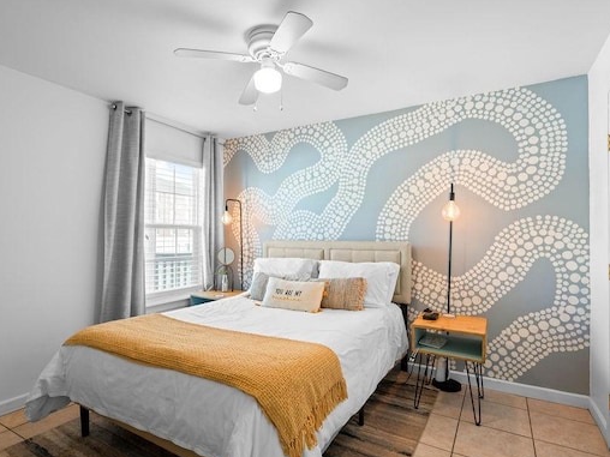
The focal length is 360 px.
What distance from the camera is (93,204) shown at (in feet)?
10.6

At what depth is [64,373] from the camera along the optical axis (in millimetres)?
2163

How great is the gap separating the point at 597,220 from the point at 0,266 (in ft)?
14.3

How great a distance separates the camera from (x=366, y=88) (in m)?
3.06

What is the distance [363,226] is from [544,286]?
1607 millimetres

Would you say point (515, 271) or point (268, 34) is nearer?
point (268, 34)

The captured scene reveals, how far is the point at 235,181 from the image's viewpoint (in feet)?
15.2

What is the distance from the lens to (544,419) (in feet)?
8.59

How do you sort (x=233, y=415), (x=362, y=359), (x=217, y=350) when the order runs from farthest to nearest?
(x=362, y=359) > (x=217, y=350) > (x=233, y=415)

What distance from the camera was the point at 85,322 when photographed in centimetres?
317

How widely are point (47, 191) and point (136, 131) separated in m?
0.96

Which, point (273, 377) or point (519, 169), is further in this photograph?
point (519, 169)

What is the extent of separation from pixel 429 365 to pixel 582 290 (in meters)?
1.35

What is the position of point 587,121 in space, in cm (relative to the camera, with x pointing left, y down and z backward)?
(-215, -81, -283)

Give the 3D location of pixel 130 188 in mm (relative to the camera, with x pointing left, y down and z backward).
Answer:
(1674, -378, -3355)

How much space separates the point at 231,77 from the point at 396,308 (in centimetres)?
241

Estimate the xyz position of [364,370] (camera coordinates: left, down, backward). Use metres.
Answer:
(-0.38, 0.91, -2.31)

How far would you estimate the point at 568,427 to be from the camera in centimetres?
251

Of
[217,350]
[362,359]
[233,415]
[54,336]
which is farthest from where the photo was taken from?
[54,336]

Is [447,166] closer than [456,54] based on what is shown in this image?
No

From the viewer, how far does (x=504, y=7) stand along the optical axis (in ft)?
6.60

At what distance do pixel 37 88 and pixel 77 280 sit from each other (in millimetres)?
1618

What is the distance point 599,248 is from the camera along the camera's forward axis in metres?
2.55
